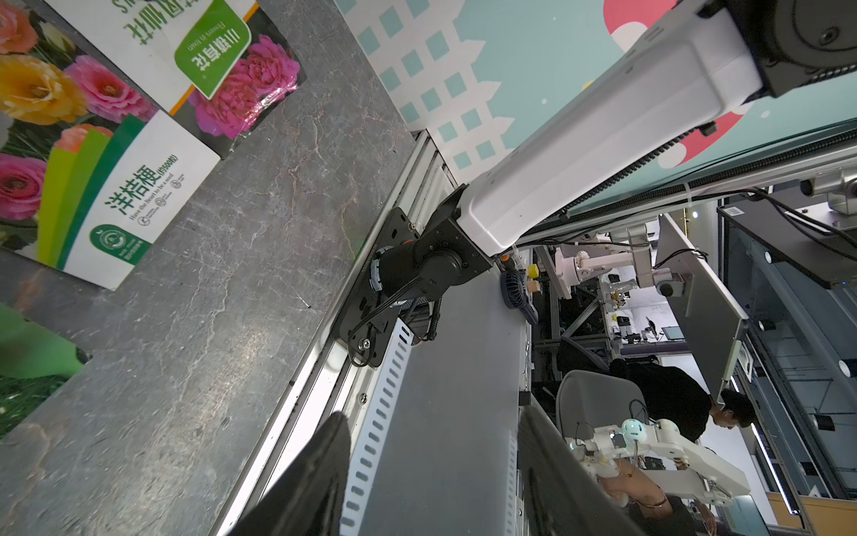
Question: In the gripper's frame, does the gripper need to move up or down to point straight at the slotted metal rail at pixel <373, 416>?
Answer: You'd move down.

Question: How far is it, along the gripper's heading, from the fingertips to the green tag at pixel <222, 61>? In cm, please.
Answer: 24 cm from the fingertips.

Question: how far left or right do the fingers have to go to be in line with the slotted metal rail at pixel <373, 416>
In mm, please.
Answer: Close to 62 mm left.

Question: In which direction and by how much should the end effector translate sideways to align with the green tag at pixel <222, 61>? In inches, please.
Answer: I'd say 7 in left.

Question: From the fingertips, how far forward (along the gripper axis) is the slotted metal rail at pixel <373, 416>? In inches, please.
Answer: 6 in forward.

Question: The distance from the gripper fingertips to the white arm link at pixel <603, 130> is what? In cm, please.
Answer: 21 cm away.

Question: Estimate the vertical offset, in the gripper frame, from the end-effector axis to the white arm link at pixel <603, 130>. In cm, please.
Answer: You'd move 7 cm up.

